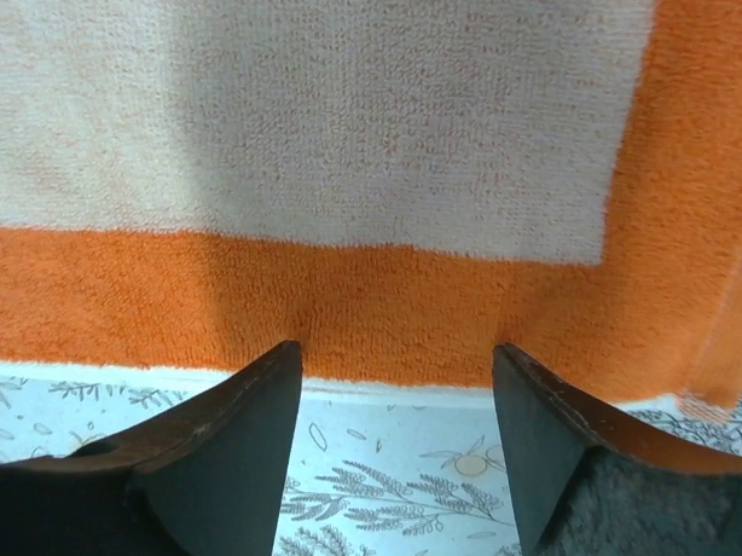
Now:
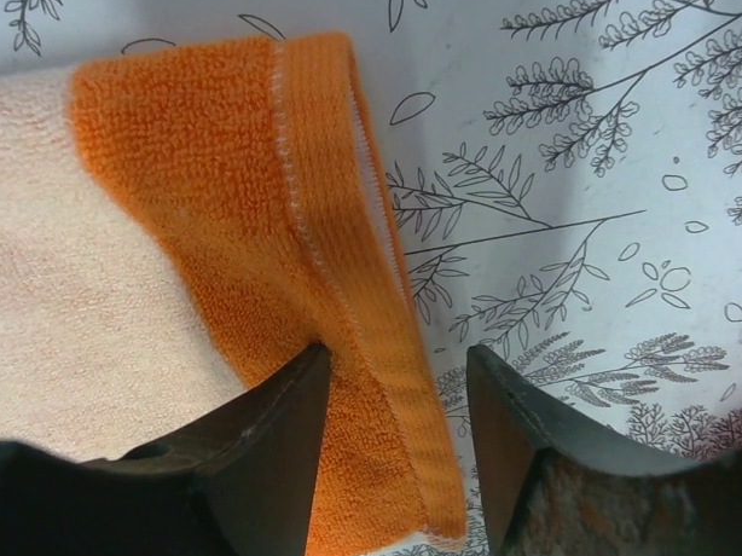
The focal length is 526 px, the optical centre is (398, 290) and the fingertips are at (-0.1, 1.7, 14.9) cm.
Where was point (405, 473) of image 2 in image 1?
[712, 314]
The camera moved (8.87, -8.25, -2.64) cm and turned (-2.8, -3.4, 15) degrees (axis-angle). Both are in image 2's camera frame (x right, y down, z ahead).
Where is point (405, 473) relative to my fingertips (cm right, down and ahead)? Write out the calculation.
Same point in image 1: (712, 314)
Lens distortion: small
Corrected for the turn = (712, 314) rotated by (2.8, 3.4, -15) degrees = (748, 199)
Shift in x = 748 − 405 = 343 px
Pixels from centre = 748 − 398 = 350 px
Depth = (focal length × move right − pixels from centre × move ahead) / shift = (526 × 8.87 − 350 × (-2.64)) / 343 = (4665.62 − (-924)) / 343 = 5589.62 / 343 = 16.3 cm
Right of the camera = (x − centre x) × depth / focal length = (405 − 398) × 16.3 / 526 = 0.2 cm
Down from the camera = (y − centre y) × depth / focal length = (473 − 290) × 16.3 / 526 = 5.7 cm
Offset = (right, down, depth) − fingertips = (0.2, 5.7, 16.3) − (-0.1, 1.7, 14.9) = (0.3, 4.0, 1.4) cm
Between the fingers? no
